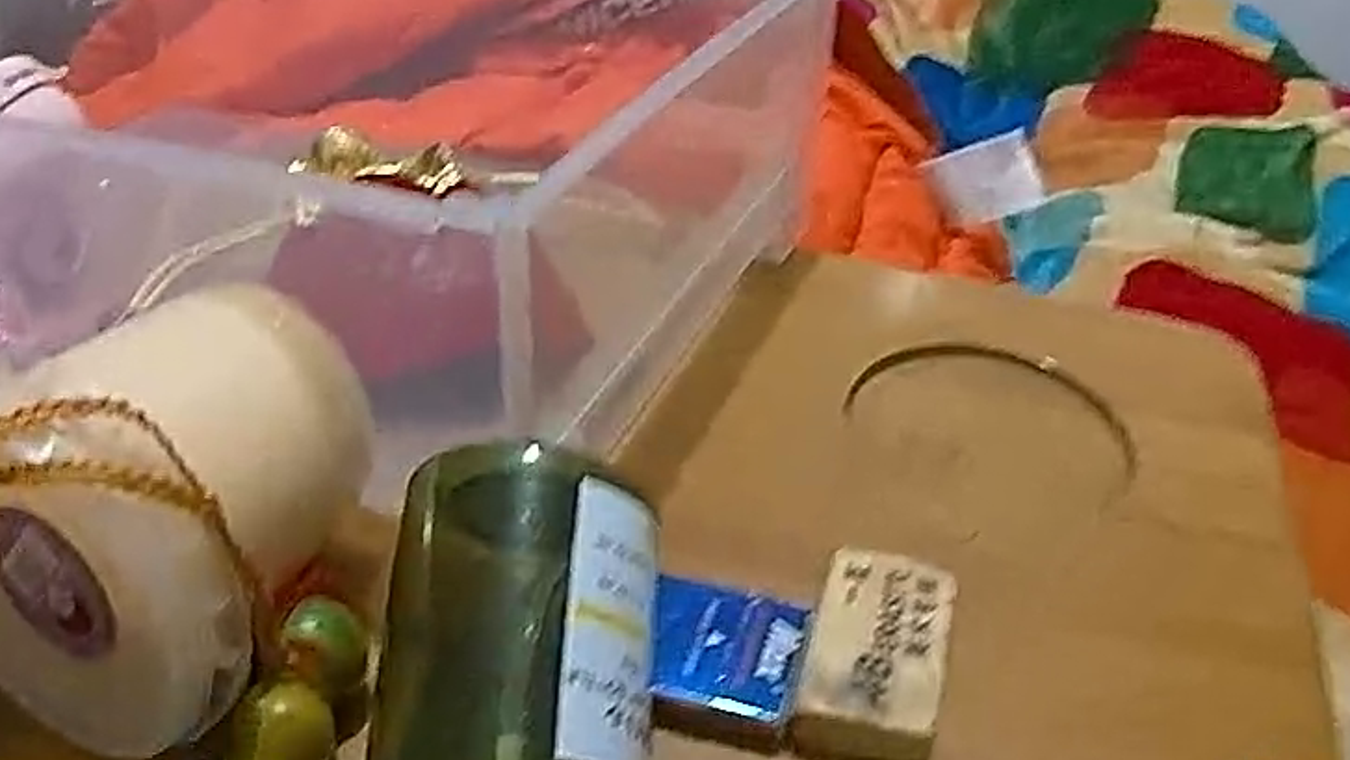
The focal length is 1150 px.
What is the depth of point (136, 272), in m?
0.211
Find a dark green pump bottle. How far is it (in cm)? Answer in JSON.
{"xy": [515, 682], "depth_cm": 14.9}
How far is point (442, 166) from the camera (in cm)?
28.8
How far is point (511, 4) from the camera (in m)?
0.310
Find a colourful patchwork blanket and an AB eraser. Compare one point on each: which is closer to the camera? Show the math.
Colourful patchwork blanket: pixel (1215, 179), depth ≈ 67.9 cm
AB eraser: pixel (886, 608), depth ≈ 20.2 cm
Depths: 20.2 < 67.9
Closer: AB eraser
